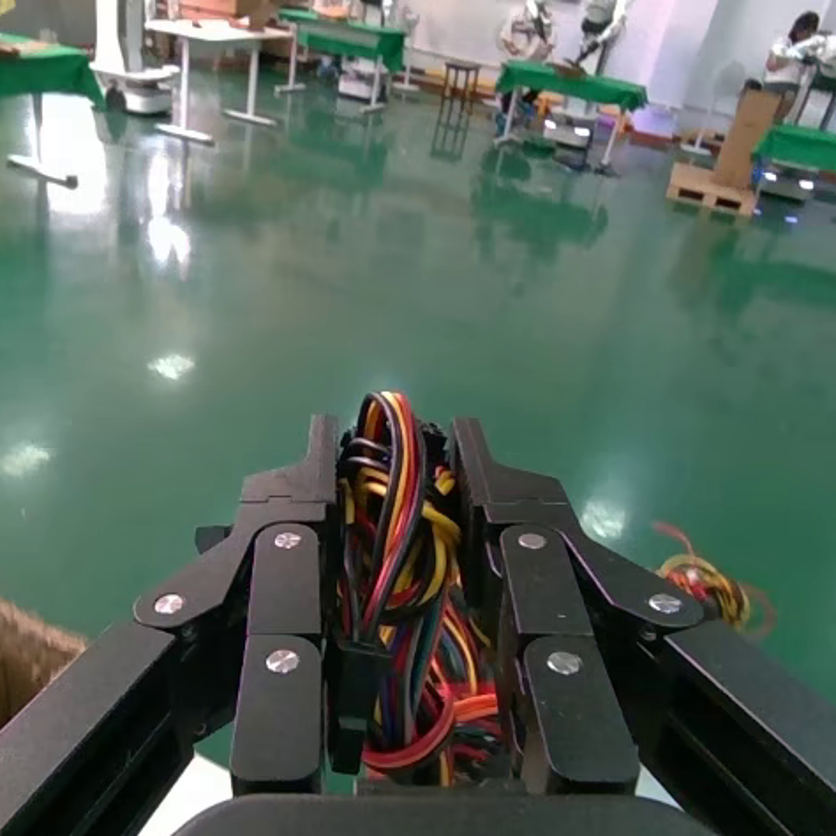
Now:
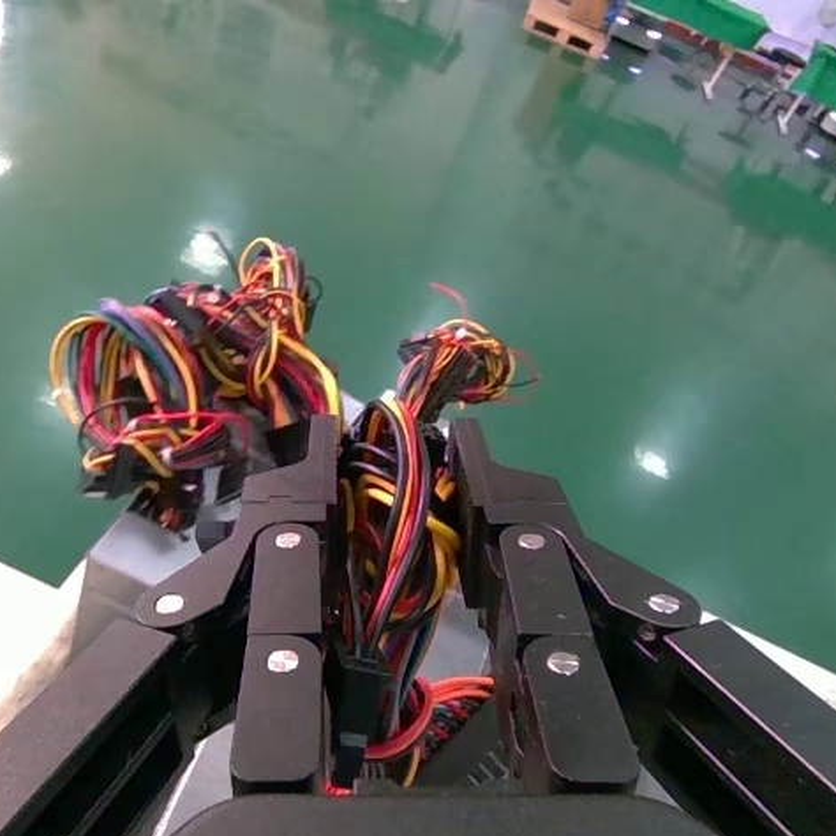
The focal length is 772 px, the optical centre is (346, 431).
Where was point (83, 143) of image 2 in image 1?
[265, 344]
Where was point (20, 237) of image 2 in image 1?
[213, 433]
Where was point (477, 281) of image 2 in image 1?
[644, 445]
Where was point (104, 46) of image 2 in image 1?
[276, 258]
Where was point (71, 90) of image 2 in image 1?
[253, 299]
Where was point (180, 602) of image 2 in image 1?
on the gripper
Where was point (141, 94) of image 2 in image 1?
[313, 295]
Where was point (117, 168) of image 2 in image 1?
[294, 364]
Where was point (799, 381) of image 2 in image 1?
out of view
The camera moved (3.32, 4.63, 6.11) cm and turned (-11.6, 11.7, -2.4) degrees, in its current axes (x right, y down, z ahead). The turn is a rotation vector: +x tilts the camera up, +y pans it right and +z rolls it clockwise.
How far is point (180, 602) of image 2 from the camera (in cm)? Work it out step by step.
In image 1: it moves with the camera, so can't triangulate
Depth by eye ≈ 9.7 cm
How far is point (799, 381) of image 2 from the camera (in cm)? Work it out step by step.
In image 1: out of view, so can't triangulate
Depth by eye ≈ 247.6 cm
